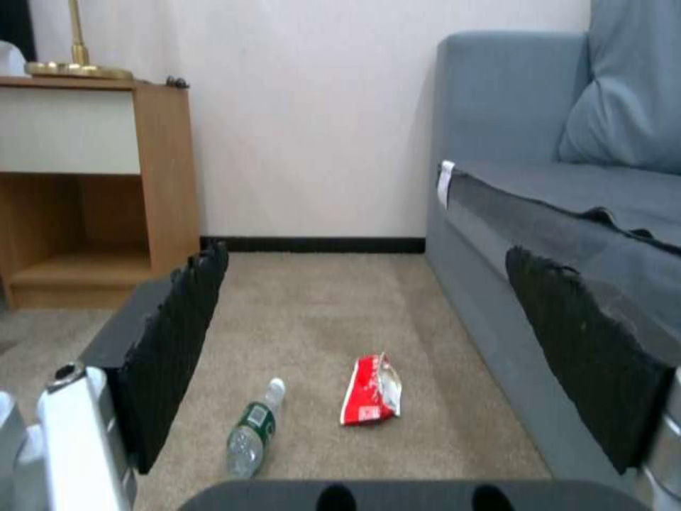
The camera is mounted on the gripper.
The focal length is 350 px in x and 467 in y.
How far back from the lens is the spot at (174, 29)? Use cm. 115.8 cm.
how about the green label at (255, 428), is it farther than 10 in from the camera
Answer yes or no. Yes.
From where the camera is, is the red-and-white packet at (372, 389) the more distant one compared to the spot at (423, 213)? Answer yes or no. No.
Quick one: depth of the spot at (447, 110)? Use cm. 109.1 cm.
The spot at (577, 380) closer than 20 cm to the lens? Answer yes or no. Yes.
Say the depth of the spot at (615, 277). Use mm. 385 mm.
